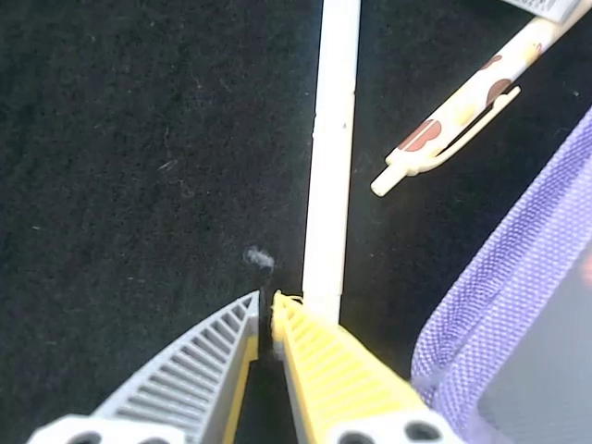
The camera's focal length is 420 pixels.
Q1. Is the distance from the camera to the surface at x=297, y=364 greater than the distance to the surface at x=473, y=244?
A1. nope

Q2. Looking at this photo, is the white pen near x=326, y=157 or the surface at x=290, y=335 farther from where the picture was taken?
A2. white pen near x=326, y=157

Q3. I'm wondering how far the surface at x=473, y=244 is from the white pen near x=326, y=157. Give it in inches. Leave out the unit.
A3. 2.1

Q4. Can you tell how far the surface at x=209, y=417 is from the camera (inches)? Leave out the unit.
A4. 3.2

